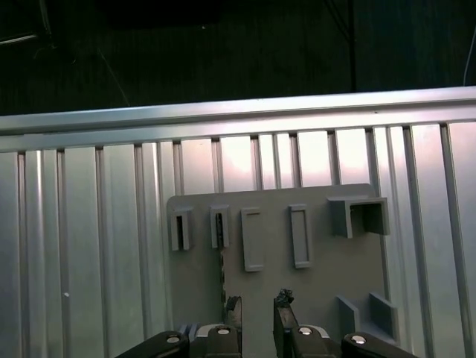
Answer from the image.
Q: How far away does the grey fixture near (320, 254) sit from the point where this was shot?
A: 11.3 in.
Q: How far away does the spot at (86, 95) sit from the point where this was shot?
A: 42.9 in.
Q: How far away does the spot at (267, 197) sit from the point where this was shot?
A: 11.4 in.
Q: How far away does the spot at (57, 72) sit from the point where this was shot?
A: 43.1 in.
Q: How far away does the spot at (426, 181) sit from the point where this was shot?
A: 11.8 in.
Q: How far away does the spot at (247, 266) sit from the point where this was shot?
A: 10.8 in.
